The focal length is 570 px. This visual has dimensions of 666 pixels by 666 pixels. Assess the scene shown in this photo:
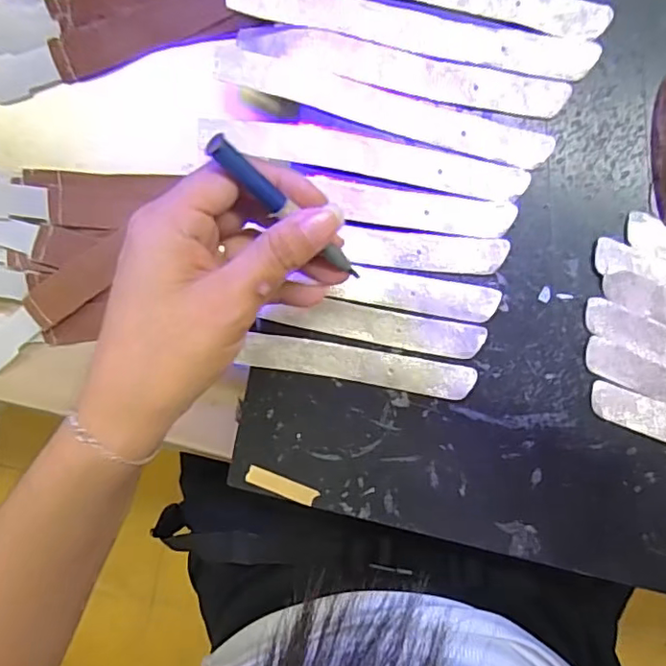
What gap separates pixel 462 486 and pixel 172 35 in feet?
1.04

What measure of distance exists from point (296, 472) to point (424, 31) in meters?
0.24

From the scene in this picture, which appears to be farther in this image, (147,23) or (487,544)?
(147,23)

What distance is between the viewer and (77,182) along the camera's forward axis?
14.84 inches

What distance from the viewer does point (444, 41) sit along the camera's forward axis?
0.990ft

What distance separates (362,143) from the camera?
12.27 inches

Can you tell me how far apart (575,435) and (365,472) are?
0.12 m

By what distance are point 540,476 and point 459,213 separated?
0.15 meters

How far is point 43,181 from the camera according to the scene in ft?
1.22

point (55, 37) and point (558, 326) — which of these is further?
point (55, 37)

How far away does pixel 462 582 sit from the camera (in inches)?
13.54

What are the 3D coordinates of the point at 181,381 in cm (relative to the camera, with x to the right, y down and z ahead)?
(-5.8, 1.9, 22.1)

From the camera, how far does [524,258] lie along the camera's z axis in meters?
0.30

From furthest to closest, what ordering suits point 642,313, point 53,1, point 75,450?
point 53,1
point 642,313
point 75,450

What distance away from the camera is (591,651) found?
402 millimetres

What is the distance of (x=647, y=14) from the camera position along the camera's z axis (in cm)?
29.4

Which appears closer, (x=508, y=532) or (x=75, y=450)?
(x=75, y=450)

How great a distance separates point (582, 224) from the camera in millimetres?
299

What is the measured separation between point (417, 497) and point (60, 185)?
0.962ft

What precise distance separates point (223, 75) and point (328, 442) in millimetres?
216

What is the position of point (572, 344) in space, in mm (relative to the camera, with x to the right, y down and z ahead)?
(126, 7, 301)

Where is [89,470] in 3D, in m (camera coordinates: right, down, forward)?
(-0.095, 0.054, 0.220)

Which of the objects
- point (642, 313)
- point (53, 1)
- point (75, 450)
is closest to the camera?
point (75, 450)
